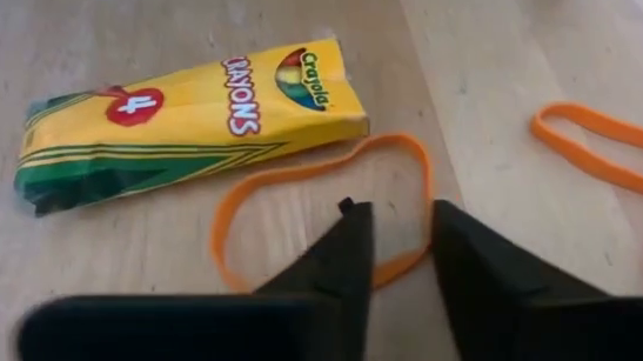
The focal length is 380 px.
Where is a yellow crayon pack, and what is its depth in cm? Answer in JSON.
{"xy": [187, 114], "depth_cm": 9.8}
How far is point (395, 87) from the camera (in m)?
0.120
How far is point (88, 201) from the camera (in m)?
0.094
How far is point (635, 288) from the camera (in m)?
0.094
